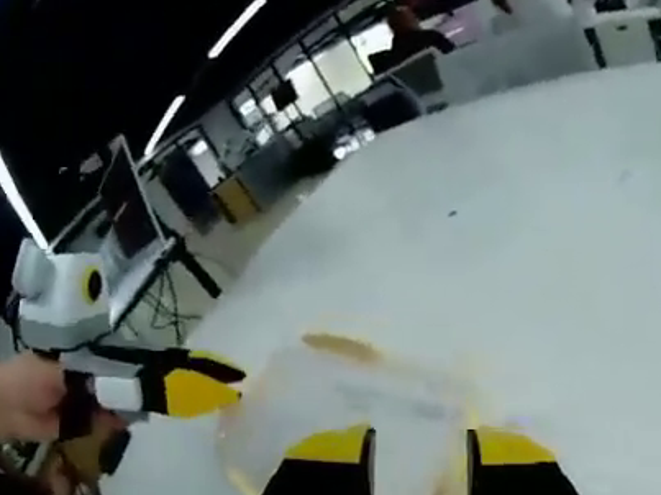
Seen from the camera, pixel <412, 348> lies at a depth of 10.8 in.
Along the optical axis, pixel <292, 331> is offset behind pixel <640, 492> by 12.9 in.
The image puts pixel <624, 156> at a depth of 11.5 in.
